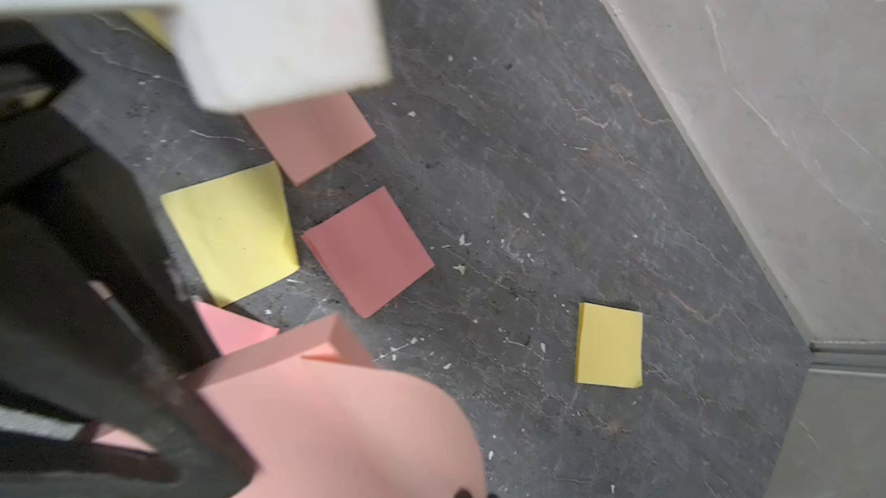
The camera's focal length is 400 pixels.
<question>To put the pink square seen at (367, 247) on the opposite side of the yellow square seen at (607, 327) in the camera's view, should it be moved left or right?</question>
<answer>Right</answer>
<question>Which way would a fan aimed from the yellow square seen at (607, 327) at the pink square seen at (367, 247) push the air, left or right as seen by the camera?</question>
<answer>Left</answer>
